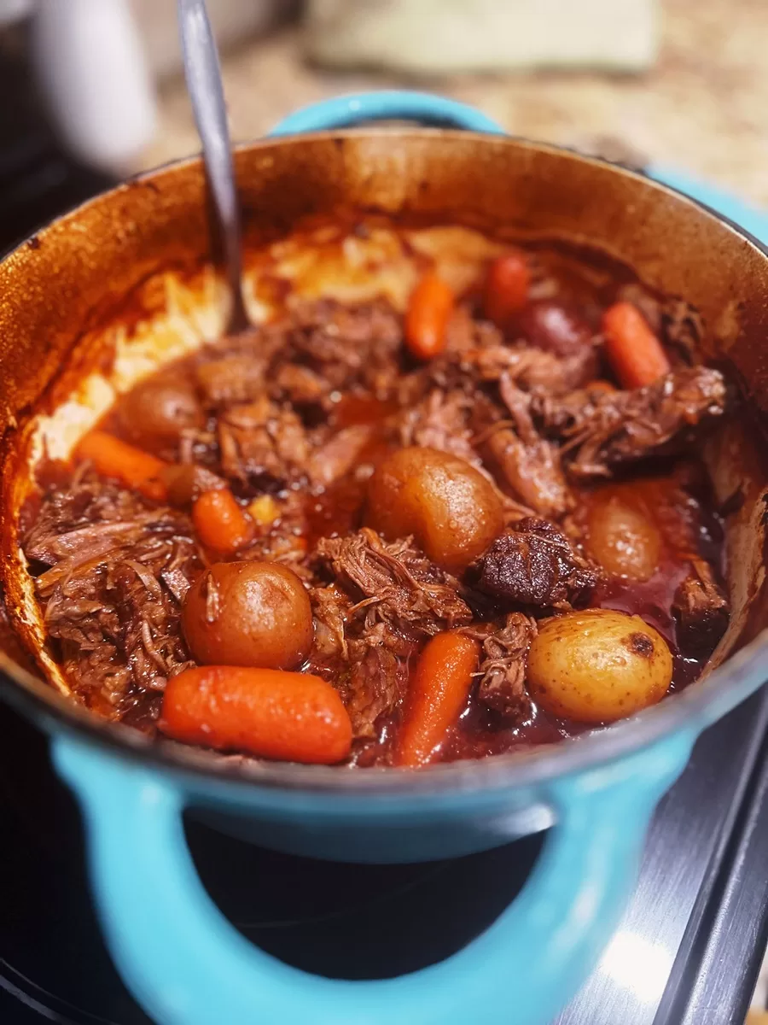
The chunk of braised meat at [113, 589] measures 5.3 centimetres across.
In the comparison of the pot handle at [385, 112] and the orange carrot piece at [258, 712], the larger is the pot handle.
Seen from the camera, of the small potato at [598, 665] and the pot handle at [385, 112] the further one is the pot handle.
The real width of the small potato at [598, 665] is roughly 3.5 centimetres.
